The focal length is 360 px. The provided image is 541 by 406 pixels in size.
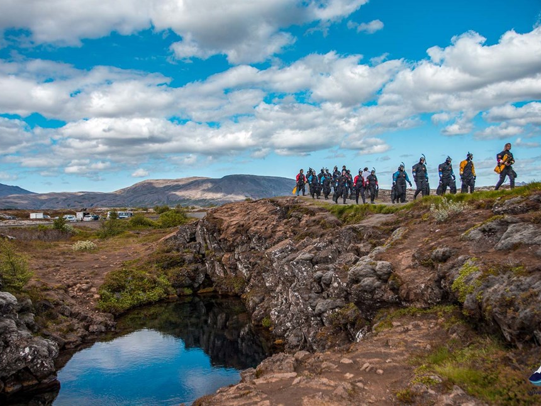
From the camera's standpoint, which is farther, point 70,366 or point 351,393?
point 70,366

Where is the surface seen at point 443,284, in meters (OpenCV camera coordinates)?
(7.77, 3.66, 16.30)

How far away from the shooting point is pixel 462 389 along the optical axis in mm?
9791

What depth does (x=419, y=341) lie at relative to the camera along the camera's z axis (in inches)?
567

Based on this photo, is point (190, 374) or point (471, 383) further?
point (190, 374)

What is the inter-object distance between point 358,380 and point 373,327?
6.43 meters

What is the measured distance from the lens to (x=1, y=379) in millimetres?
21547

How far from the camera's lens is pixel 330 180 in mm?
46146

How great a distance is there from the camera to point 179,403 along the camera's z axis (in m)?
20.5

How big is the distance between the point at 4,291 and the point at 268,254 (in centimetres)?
2263

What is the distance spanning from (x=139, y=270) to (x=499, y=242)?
41.1 m

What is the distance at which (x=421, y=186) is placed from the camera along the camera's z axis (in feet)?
104

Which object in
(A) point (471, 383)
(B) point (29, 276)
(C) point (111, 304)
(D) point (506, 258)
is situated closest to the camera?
(A) point (471, 383)

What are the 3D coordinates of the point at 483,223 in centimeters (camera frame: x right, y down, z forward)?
(1063, 101, 1811)

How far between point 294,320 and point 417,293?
472 inches

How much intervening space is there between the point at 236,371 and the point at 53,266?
3258 cm

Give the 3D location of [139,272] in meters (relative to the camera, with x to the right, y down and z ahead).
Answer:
(-16.48, 8.75, 45.14)

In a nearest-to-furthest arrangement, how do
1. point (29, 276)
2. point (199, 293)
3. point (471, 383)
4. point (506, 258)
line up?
1. point (471, 383)
2. point (506, 258)
3. point (29, 276)
4. point (199, 293)

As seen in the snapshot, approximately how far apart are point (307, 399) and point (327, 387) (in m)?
0.99

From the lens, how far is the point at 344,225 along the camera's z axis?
34.8 metres

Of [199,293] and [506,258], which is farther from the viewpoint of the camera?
[199,293]

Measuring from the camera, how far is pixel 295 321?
88.3 feet

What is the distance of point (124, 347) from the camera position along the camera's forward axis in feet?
95.6
